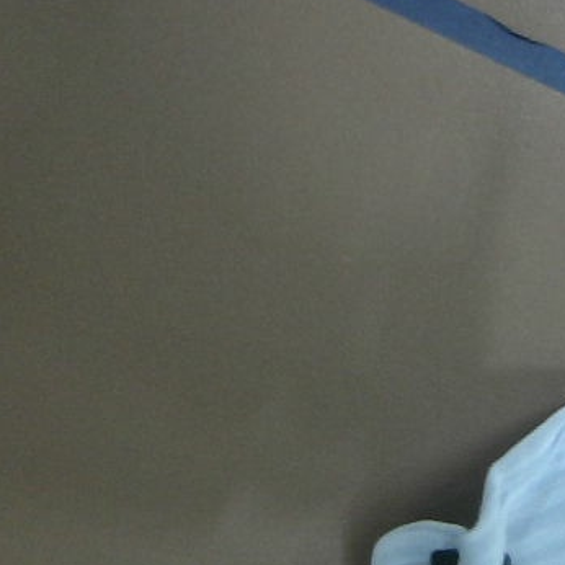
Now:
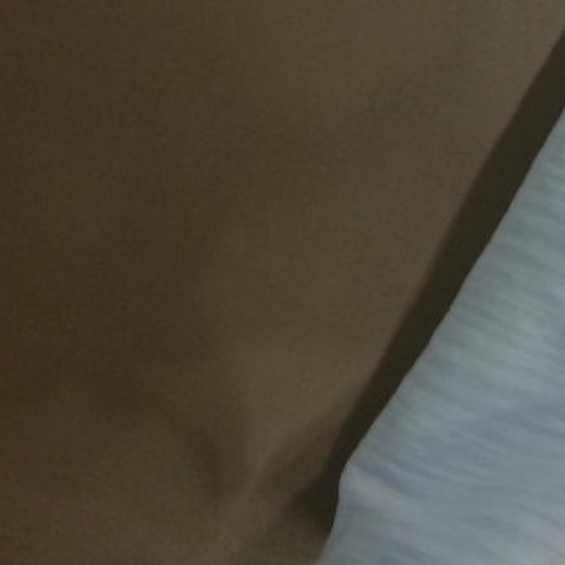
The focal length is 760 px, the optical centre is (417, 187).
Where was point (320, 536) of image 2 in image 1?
out of view
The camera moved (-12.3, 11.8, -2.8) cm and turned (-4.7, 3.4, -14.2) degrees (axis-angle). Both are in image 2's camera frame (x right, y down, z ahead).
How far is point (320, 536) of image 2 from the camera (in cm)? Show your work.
Same point in image 1: out of view, so can't triangulate
Estimated depth ≈ 16.8 cm
